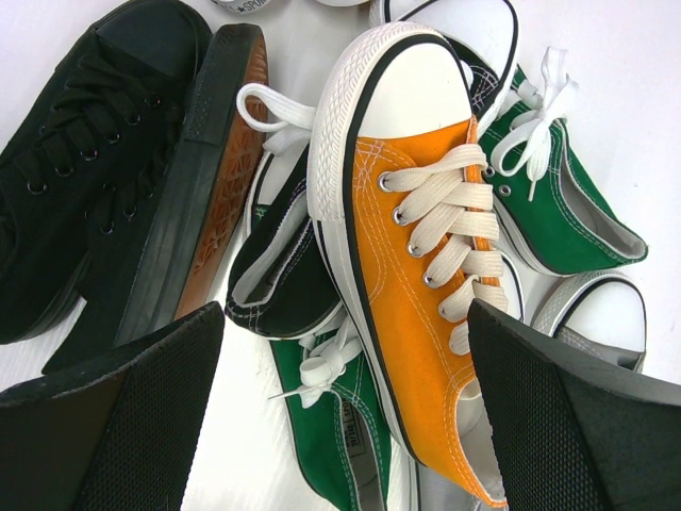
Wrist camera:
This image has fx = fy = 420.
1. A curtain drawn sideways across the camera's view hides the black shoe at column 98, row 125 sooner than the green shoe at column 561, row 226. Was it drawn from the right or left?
left
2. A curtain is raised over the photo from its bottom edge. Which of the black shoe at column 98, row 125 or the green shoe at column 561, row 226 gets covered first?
the green shoe
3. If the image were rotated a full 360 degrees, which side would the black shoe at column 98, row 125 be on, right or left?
left
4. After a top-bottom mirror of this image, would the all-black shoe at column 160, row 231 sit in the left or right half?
left
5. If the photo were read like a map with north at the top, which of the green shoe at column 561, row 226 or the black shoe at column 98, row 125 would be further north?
the black shoe
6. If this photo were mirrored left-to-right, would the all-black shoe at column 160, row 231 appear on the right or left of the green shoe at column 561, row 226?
right
